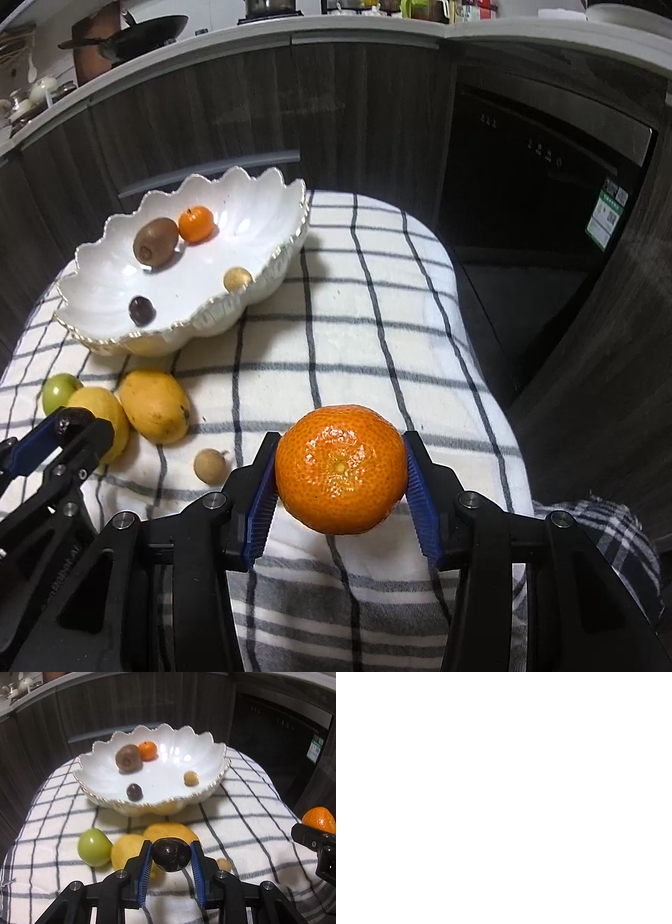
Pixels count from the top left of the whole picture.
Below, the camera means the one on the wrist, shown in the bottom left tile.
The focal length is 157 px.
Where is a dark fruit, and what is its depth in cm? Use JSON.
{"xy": [171, 855], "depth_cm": 10.3}
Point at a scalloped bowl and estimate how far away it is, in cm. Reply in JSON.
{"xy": [96, 754], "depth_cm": 30.3}
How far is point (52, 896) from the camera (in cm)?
13.8
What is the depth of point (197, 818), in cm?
24.5
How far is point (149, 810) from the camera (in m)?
0.197
